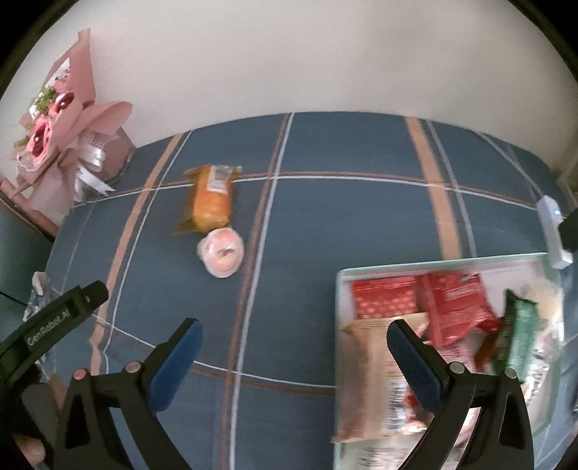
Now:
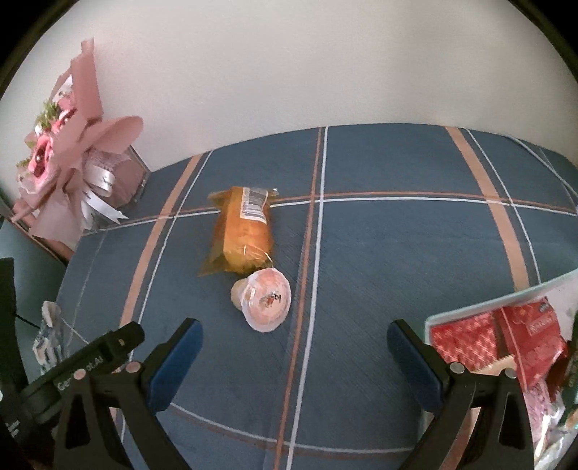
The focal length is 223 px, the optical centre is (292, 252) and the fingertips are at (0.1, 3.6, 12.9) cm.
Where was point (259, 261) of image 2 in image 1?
[220, 224]
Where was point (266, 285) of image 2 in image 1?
[222, 240]
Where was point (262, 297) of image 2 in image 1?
[219, 249]
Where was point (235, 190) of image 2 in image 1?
[204, 168]
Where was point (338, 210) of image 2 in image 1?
[289, 185]
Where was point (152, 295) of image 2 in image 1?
[134, 256]
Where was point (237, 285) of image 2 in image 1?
[201, 241]
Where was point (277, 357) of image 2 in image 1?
[229, 299]
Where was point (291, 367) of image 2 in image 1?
[239, 307]
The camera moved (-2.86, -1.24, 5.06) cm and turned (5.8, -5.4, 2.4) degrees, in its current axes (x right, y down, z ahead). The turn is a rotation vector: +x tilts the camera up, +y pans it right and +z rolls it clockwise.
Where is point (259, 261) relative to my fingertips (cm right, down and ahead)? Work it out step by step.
Same point in image 1: (220, 224)
Lens distortion: too large to triangulate
Depth ≈ 18.7 cm
Right of the camera = (x - centre x) × depth / focal length = (259 - 292) × 18.7 / 223 = -2.8 cm
Down from the camera = (y - centre y) × depth / focal length = (261 - 252) × 18.7 / 223 = 0.8 cm
From the fingertips = (right, down, depth) - fingertips = (-2.8, 0.8, 18.7) - (0.1, 3.6, 12.9) = (-2.9, -2.8, 5.8) cm
Is that point where the fingertips would close? no
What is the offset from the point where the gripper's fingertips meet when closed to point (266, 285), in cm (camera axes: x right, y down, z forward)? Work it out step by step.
Same point in image 1: (222, 240)
Lens distortion: too large to triangulate
Depth ≈ 17.0 cm
Right of the camera = (x - centre x) × depth / focal length = (266 - 292) × 17.0 / 223 = -2.0 cm
Down from the camera = (y - centre y) × depth / focal length = (285 - 252) × 17.0 / 223 = 2.5 cm
From the fingertips = (right, down, depth) - fingertips = (-2.0, 2.5, 17.0) - (0.1, 3.6, 12.9) = (-2.1, -1.1, 4.1) cm
Is that point where the fingertips would close? no
